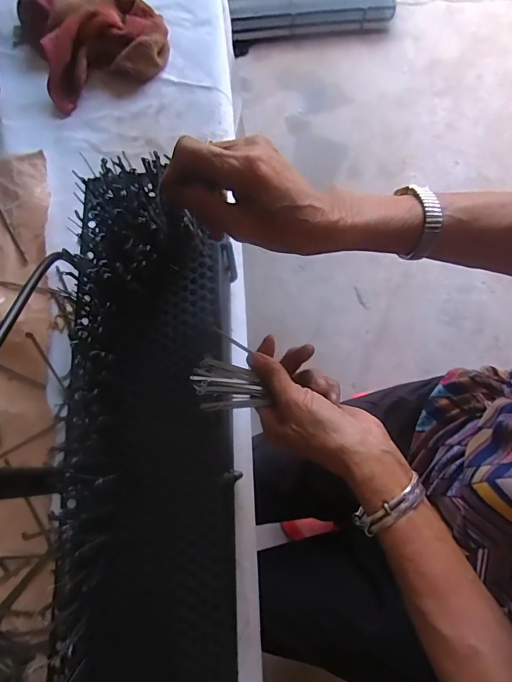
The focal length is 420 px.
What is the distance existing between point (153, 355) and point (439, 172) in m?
1.26

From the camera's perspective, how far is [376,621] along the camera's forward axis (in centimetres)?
44.6

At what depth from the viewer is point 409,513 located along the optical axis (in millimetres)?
289

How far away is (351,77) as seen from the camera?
1.42 metres

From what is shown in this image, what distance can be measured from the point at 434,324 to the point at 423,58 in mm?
963

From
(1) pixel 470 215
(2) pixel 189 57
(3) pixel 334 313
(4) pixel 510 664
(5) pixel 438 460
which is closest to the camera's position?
(4) pixel 510 664

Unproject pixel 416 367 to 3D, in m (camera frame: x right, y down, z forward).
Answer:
(0.428, 0.073, 1.110)

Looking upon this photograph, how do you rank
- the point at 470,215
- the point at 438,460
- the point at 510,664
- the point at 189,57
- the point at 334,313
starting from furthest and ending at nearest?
the point at 334,313 > the point at 189,57 > the point at 438,460 > the point at 470,215 > the point at 510,664

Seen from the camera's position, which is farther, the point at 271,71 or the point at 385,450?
the point at 271,71

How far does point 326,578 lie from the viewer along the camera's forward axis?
0.48 meters

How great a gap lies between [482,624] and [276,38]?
66.39 inches

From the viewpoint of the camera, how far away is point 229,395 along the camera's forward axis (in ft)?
1.21

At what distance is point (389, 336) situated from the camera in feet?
3.74

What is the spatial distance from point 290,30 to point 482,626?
1.70 m

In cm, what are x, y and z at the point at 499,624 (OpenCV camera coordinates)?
(16.6, 19.4, 27.6)

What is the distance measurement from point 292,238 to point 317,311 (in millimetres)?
794

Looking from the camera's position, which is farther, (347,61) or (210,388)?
(347,61)

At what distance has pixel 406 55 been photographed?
1.46m

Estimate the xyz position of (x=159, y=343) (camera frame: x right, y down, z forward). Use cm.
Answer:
(-9.1, 0.3, 39.4)

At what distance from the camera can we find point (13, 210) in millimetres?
526

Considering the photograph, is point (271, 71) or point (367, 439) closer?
point (367, 439)

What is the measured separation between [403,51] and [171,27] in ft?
3.83

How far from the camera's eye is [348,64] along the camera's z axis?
1.44m
